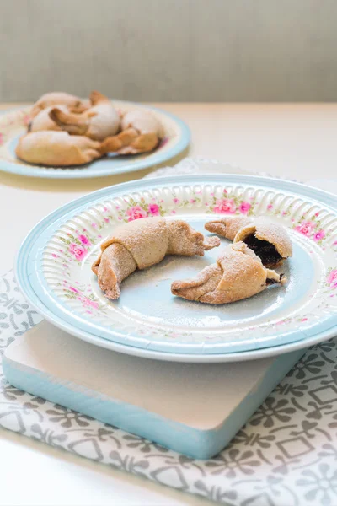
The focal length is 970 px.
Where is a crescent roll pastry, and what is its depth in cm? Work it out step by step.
Position in the image: (144, 250)
Endpoints: (92, 268), (216, 238)
Span in the image = sqrt((216 - 92)^2 + (268 - 238)^2) = 128 px
Actual span: about 8.6 cm
Distance from the camera = focal length * actual span / span in the image = 970 * 8.6 / 128 = 65.2 cm
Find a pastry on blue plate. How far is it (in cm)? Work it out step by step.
Position in the image: (229, 278)
Endpoints: (172, 293), (283, 275)
Span in the image = sqrt((283 - 172)^2 + (293 - 275)^2) = 112 px
Actual span: about 7.1 cm
Distance from the camera = focal length * actual span / span in the image = 970 * 7.1 / 112 = 61.5 cm
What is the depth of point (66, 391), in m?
0.55
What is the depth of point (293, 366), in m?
0.58
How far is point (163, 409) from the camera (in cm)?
53.2
